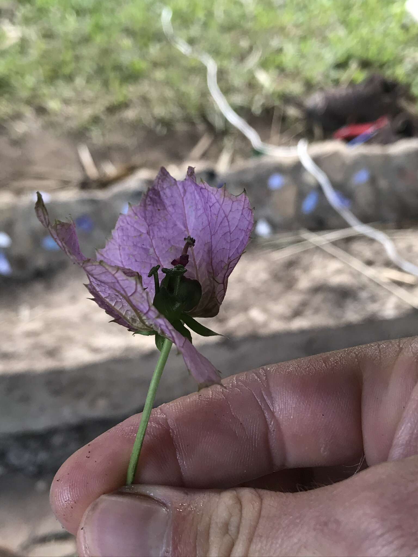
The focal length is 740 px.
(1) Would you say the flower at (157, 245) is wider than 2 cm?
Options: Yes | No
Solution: Yes
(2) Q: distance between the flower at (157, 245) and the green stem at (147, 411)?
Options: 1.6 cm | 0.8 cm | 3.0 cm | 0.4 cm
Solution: 3.0 cm
